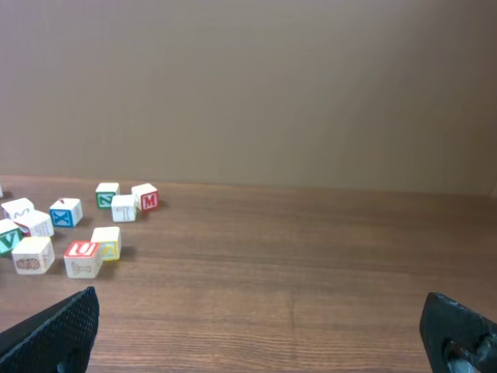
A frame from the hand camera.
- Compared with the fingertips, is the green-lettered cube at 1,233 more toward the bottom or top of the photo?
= top
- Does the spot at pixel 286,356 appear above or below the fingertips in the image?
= below
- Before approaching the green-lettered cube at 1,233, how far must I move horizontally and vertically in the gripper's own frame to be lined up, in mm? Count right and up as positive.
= [-309, -145]
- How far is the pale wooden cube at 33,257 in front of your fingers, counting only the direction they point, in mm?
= 229
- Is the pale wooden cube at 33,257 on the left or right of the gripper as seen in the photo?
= left
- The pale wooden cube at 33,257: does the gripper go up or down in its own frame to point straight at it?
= down
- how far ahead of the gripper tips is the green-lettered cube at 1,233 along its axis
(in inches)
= 10.3
